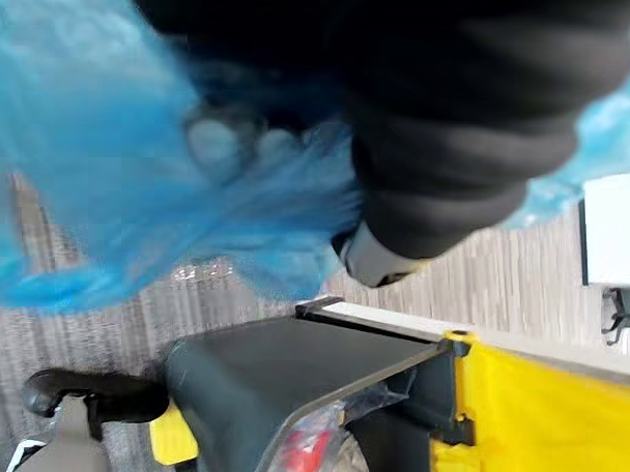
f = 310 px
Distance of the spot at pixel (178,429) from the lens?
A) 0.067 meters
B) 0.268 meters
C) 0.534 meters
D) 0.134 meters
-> C
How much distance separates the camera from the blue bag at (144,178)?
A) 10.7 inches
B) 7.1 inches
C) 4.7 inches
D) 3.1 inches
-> D
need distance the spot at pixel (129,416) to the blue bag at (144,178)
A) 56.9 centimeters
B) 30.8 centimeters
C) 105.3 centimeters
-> A
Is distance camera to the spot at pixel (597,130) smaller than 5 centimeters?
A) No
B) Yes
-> A
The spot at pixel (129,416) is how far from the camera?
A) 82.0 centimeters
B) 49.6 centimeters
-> B
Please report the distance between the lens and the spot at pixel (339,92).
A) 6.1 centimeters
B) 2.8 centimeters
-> A
